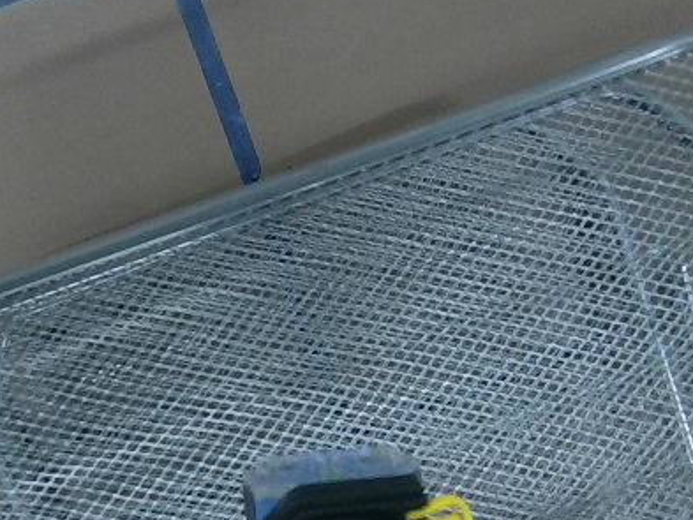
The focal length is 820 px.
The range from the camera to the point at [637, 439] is 38.4 cm.
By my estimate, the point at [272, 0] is 35.1 cm from the camera.
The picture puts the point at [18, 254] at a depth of 34.5 cm.
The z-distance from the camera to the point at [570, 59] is 37.8 cm.
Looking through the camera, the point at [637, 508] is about 38.8 cm away.
